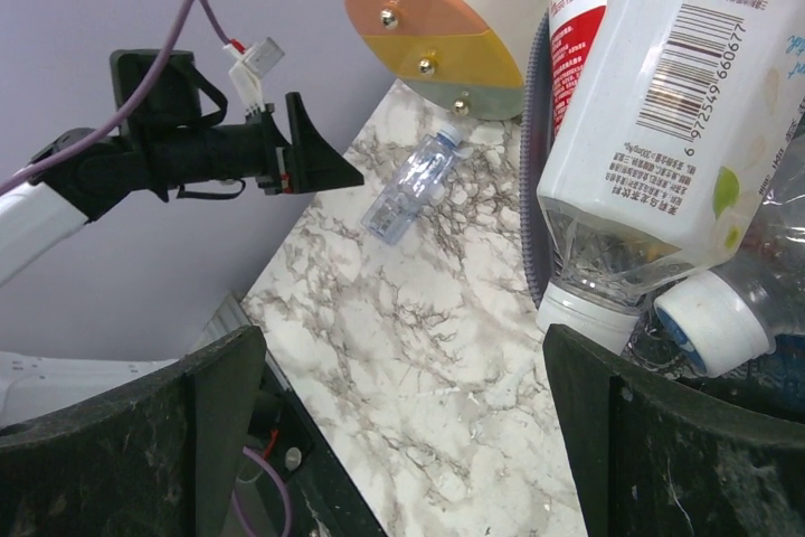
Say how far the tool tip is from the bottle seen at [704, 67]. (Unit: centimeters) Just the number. 10.8
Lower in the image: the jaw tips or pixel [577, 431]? pixel [577, 431]
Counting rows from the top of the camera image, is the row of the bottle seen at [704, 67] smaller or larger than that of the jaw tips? smaller
